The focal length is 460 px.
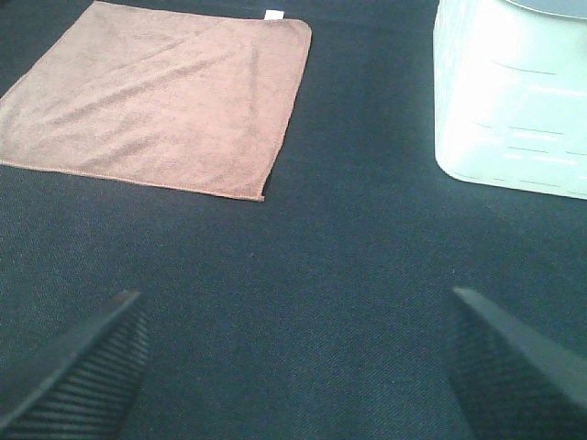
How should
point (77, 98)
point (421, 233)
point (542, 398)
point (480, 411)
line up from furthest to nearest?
point (77, 98)
point (421, 233)
point (480, 411)
point (542, 398)

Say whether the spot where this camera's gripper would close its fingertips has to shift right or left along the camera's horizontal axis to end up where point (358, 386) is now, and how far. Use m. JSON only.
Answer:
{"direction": "right", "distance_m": 0.049}

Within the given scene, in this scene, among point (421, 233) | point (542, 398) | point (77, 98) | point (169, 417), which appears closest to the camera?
point (542, 398)

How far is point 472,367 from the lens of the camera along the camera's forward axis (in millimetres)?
104

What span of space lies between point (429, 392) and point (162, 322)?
0.216 metres

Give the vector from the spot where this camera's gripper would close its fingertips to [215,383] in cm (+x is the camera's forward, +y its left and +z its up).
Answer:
(22.6, 5.9, -10.3)

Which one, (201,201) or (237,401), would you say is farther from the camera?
(201,201)

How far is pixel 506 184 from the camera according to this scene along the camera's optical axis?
468 millimetres

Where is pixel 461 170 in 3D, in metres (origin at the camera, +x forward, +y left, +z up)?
(0.471, -0.172, 0.034)

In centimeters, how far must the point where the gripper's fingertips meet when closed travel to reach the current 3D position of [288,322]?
26.8

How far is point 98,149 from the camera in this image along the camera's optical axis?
493mm

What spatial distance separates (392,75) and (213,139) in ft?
0.830

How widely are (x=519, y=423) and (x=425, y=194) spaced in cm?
40.1

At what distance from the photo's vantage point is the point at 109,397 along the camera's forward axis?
0.096m

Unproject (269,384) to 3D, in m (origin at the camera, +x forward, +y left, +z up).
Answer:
(0.348, 0.018, -0.136)

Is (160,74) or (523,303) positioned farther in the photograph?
(160,74)

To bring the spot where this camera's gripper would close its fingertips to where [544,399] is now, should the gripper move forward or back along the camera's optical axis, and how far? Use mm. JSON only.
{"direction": "back", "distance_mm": 43}

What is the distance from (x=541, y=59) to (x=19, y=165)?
0.487m

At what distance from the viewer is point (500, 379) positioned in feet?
0.304

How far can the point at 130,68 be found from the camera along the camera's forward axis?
1.915ft

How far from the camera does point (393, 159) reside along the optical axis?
50.2 centimetres

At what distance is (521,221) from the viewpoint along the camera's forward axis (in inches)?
17.92

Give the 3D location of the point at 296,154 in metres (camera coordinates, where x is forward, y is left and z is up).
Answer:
(0.503, -0.003, 0.055)

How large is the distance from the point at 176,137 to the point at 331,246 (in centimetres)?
21.5

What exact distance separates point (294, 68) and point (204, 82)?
0.119 meters

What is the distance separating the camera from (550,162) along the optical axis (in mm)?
427

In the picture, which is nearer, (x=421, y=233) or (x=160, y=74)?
(x=421, y=233)
